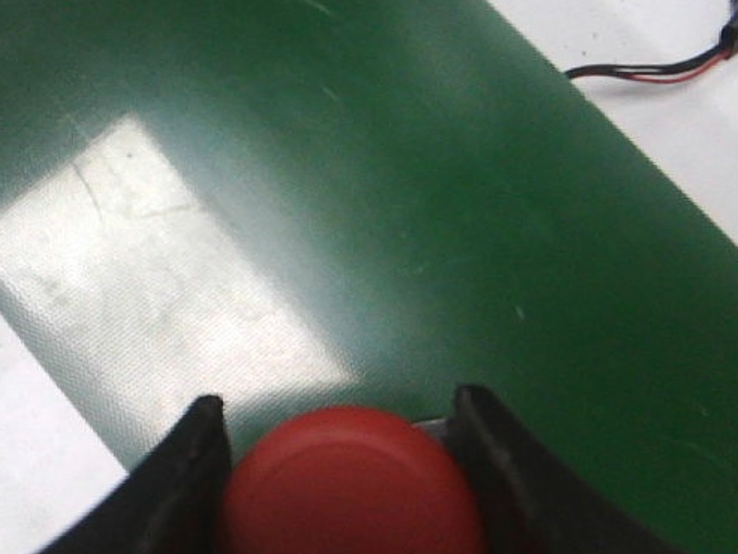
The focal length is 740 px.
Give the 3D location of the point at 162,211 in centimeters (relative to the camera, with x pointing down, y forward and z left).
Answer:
(-1.6, 18.3, 5.2)

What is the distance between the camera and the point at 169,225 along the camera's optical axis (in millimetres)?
182

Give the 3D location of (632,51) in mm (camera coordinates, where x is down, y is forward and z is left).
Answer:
(-84, 278, -98)

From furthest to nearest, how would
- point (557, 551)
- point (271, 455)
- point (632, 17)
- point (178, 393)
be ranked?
point (632, 17)
point (178, 393)
point (271, 455)
point (557, 551)

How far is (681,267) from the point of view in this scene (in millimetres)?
188

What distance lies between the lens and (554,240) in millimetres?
188

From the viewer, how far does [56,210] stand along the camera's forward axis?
18.1 centimetres

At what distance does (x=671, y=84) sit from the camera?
0.276 metres

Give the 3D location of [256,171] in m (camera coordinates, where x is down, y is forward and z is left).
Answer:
(-0.027, 0.186, 0.029)

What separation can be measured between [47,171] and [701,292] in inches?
6.53

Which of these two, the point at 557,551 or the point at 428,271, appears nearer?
the point at 557,551

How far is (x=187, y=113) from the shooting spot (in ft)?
0.616

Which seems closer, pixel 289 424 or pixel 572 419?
pixel 289 424

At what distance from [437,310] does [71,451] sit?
5.31 inches

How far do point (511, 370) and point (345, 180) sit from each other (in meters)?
0.062

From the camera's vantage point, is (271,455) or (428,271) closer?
(271,455)

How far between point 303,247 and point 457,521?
99mm

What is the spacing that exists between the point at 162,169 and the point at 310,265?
4.5 cm

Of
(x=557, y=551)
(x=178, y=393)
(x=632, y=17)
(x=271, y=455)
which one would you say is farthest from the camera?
(x=632, y=17)

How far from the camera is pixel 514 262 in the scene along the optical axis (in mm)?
186

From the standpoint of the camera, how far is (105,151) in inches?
7.26

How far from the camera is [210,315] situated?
17.9cm
